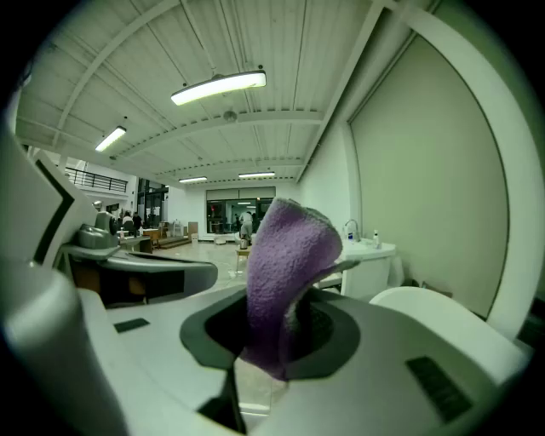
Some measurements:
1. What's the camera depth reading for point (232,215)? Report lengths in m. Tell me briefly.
Somewhere near 5.42m.
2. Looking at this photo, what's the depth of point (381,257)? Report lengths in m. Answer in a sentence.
I'd estimate 0.82m.
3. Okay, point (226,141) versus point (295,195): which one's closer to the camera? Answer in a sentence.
Point (226,141) is nearer the lens.
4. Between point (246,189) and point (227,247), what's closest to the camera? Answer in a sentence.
Point (227,247) is closest.
